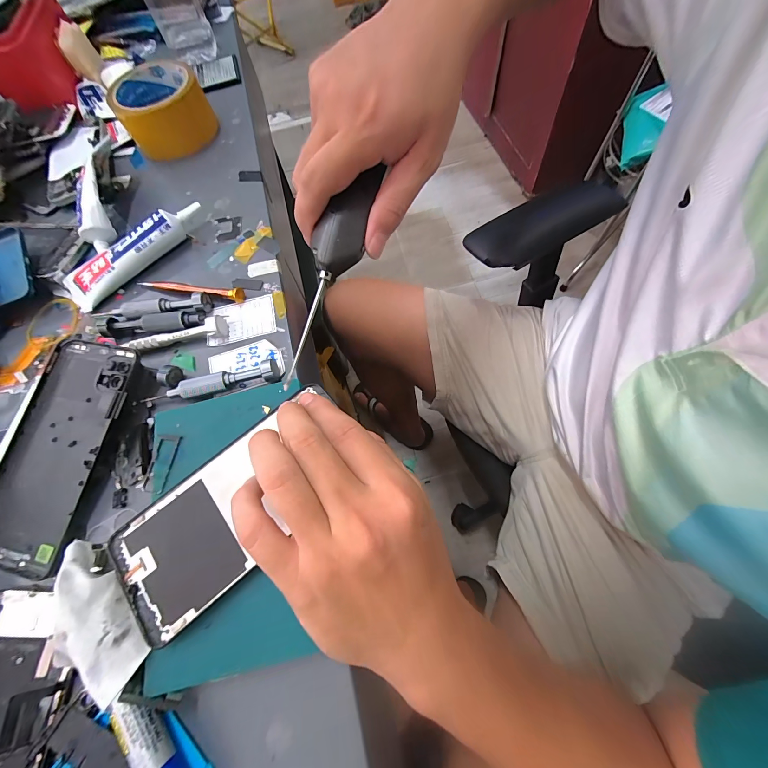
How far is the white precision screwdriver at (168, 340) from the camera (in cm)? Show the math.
Opposite edges: (121, 345), (227, 324)
Actual size across the view ≈ 8.8 cm
Apparent size = √((227 − 121)² + (345 − 324)²) = 108 px
Focal length ≈ 330 px
Depth = focal length × actual size ÷ apparent size = 330 × 8.8 ÷ 108 = 26.9 cm
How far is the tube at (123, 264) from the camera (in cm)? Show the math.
Opposite edges: (71, 298), (198, 202)
Actual size across the view ≈ 14.8 cm
Apparent size = √((198 − 71)² + (298 − 202)²) = 159 px
Depth = focal length × actual size ÷ apparent size = 330 × 14.8 ÷ 159 = 30.7 cm
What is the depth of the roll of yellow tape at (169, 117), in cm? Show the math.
Opposite edges: (139, 65), (186, 157)
Actual size across the view ≈ 11.5 cm
Apparent size = √((186 − 139)² + (157 − 65)²) = 103 px
Depth = focal length × actual size ÷ apparent size = 330 × 11.5 ÷ 103 = 36.8 cm
